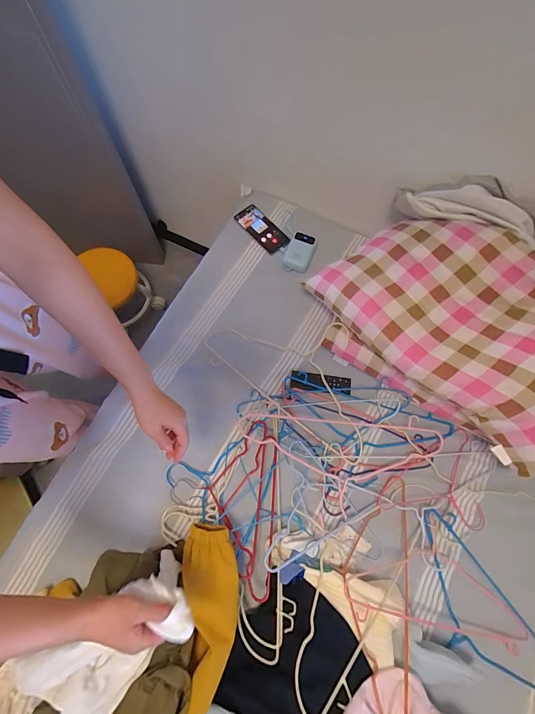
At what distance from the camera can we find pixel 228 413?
0.734m

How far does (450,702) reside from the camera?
0.554 m

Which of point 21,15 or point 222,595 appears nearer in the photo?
point 222,595

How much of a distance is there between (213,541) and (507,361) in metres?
0.621

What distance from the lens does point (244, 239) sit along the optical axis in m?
0.872

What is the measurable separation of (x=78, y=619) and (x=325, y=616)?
389 mm

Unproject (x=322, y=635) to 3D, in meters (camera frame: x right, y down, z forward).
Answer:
(0.091, 0.463, 0.535)

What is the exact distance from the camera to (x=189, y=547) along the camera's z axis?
1.944ft

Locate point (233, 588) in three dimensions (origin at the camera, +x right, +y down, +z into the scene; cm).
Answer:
(-5.7, 38.8, 54.1)

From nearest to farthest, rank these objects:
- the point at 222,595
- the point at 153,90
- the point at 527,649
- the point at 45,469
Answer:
the point at 222,595
the point at 527,649
the point at 153,90
the point at 45,469

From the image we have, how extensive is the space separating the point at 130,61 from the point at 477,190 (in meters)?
0.831

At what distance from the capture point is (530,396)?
0.553 m

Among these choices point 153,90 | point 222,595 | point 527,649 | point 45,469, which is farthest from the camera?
point 45,469

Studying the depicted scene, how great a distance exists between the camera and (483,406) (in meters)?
0.581

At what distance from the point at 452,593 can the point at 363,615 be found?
20.0 centimetres

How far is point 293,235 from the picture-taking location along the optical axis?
84.5 centimetres

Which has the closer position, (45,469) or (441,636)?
(441,636)

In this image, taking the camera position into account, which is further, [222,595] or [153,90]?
[153,90]

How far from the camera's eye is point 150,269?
4.291 ft

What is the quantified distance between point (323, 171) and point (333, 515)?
0.725m

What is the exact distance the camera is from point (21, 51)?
0.642m

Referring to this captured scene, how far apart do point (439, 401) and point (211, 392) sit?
0.496m

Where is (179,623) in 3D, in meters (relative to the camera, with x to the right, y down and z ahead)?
(-0.117, 0.355, 0.430)
